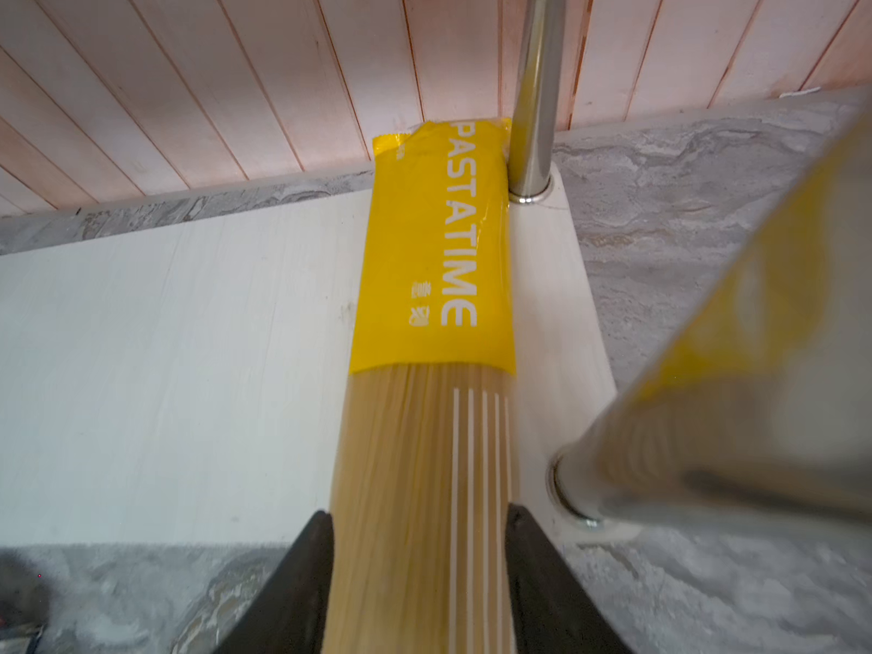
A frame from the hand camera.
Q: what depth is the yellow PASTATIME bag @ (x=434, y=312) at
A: It's about 6.7 inches away.
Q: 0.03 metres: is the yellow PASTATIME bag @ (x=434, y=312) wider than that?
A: Yes
